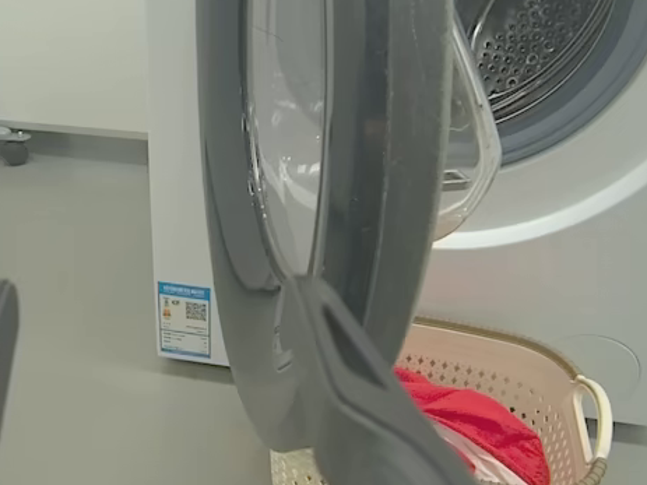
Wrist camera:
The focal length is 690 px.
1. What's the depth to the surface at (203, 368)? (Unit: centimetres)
Around 84.4 centimetres
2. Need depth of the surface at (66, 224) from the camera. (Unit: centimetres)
Around 111.8 centimetres
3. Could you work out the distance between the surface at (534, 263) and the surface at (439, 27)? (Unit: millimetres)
Around 541 millimetres
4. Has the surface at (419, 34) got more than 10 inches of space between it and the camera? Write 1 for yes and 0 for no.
0
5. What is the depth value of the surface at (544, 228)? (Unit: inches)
Around 27.8 inches
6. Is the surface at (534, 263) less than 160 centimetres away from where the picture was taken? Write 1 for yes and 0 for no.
1
